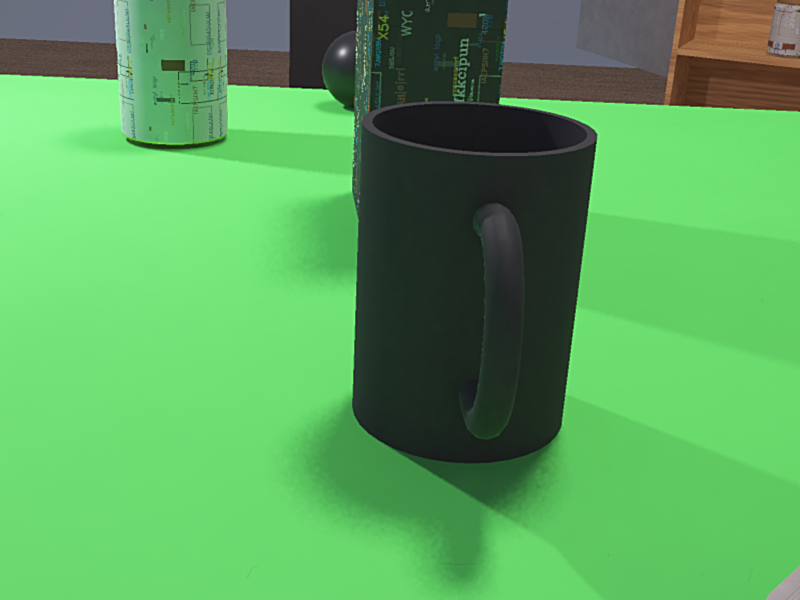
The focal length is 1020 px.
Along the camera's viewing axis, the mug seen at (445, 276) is 0.282 meters out.
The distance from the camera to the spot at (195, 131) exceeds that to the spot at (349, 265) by 0.167 meters.
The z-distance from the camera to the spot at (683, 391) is 0.354 meters.
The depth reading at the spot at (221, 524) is 0.269 meters.
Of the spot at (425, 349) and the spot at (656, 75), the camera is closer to the spot at (425, 349).
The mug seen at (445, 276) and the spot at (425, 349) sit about 0.024 meters from each other.
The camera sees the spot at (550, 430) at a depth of 0.315 meters.
